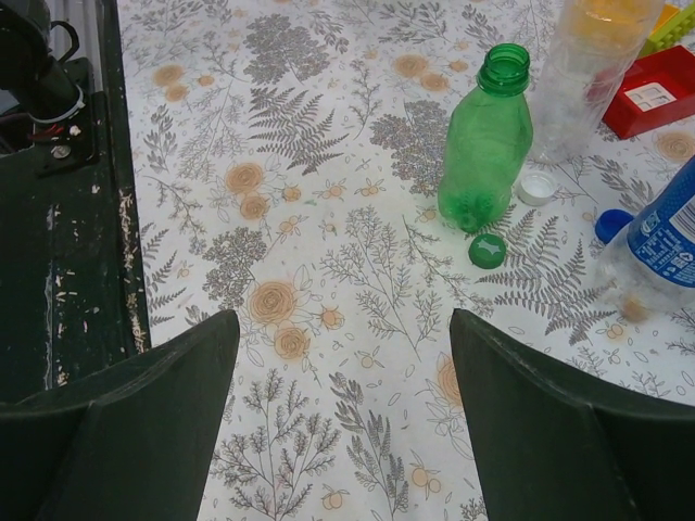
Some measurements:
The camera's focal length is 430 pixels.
check: width of the green bottle < 4 inches?
a: Yes b: No
a
Of the white cap and the green bottle, which lies nearer to the camera?
a: the white cap b: the green bottle
b
